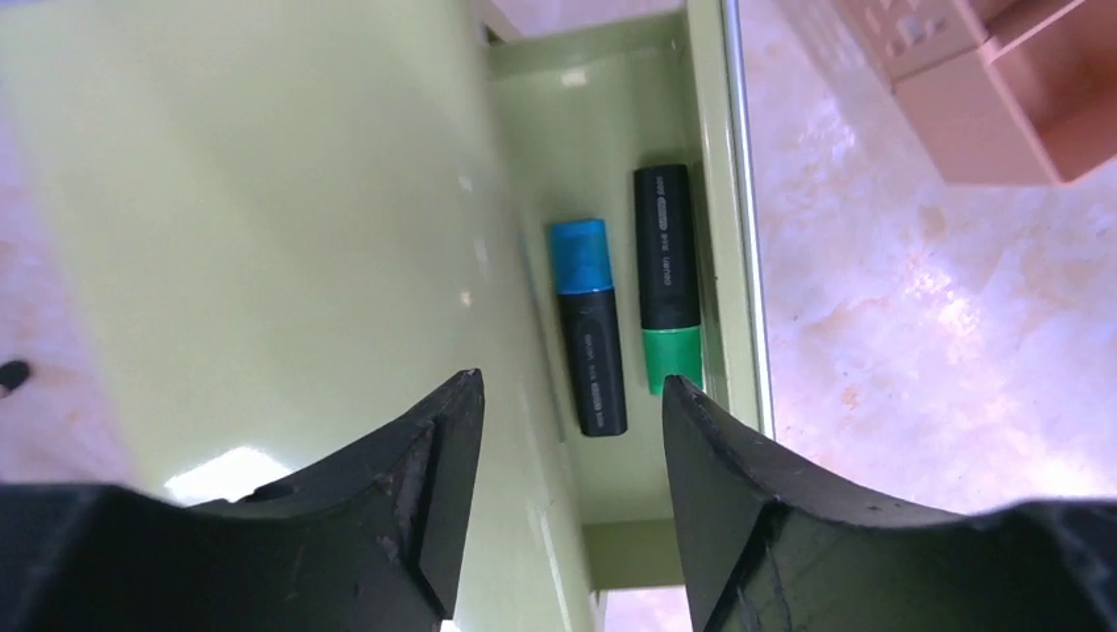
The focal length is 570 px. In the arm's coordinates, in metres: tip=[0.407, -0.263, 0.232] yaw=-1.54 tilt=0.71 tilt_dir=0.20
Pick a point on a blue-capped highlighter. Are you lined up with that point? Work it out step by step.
Blue-capped highlighter: at (580, 266)
Spot straight below the gripper: (604, 313)
Offset right in the picture ≈ -0.011 m
Offset up in the picture ≈ 0.022 m
Picture right, in the arm's axes = (cos(yaw), sin(yaw)) = (cos(-1.54), sin(-1.54)) = (0.031, -1.000)
Picture up, in the arm's axes = (-sin(yaw), cos(yaw)) = (1.000, 0.031)
Move = offset right × picture right + offset up × picture up = -0.011 × (0.031, -1.000) + 0.022 × (1.000, 0.031) = (0.022, 0.012) m
Target = tip + move = (0.407, -0.263) + (0.022, 0.012) = (0.429, -0.251) m
Distance to move = √(0.022² + 0.012²) = 0.025 m
Lined up (within 0.02 m)? 0.025 ≥ 0.02, so no
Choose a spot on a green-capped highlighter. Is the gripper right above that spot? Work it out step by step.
Green-capped highlighter: at (664, 217)
Spot straight below the gripper: (604, 313)
Offset right in the picture ≈ 0.025 m
Offset up in the picture ≈ 0.044 m
Picture right, in the arm's axes = (cos(yaw), sin(yaw)) = (cos(-1.54), sin(-1.54)) = (0.031, -1.000)
Picture up, in the arm's axes = (-sin(yaw), cos(yaw)) = (1.000, 0.031)
Move = offset right × picture right + offset up × picture up = 0.025 × (0.031, -1.000) + 0.044 × (1.000, 0.031) = (0.045, -0.024) m
Target = tip + move = (0.407, -0.263) + (0.045, -0.024) = (0.452, -0.287) m
Distance to move = √(0.045² + (-0.024)²) = 0.051 m
Lined up (within 0.02 m)? 0.051 ≥ 0.02, so no
